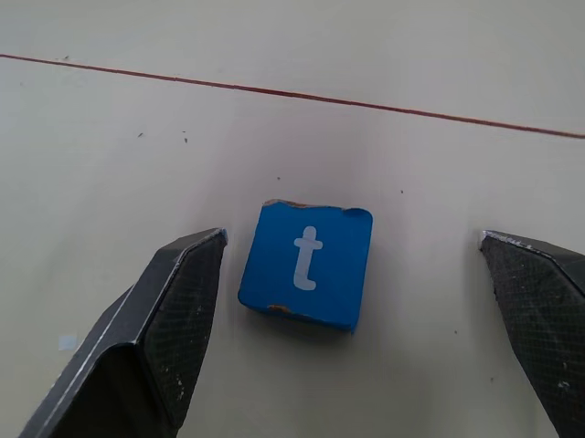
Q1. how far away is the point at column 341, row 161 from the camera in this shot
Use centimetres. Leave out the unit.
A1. 12.1

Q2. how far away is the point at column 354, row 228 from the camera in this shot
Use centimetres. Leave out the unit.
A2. 9.5

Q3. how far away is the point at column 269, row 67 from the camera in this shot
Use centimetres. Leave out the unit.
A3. 14.4

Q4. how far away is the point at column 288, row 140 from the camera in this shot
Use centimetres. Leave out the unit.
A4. 12.8

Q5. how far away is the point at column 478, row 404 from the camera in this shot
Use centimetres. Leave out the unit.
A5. 8.5

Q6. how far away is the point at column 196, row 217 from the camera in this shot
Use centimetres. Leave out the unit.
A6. 11.6

